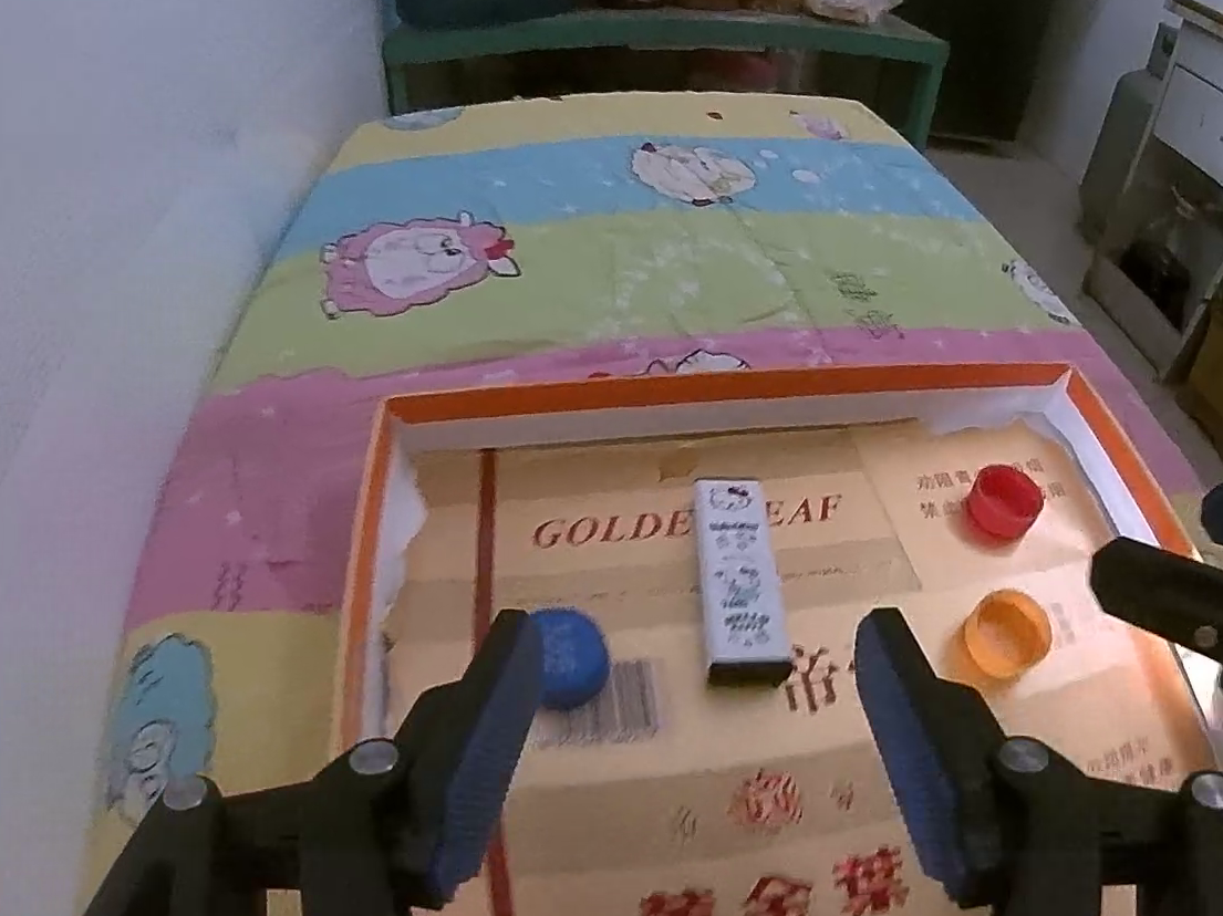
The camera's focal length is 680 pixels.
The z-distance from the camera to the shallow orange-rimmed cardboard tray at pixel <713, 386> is 10.1 inches.
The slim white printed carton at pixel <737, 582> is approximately 1.0 inches in width.
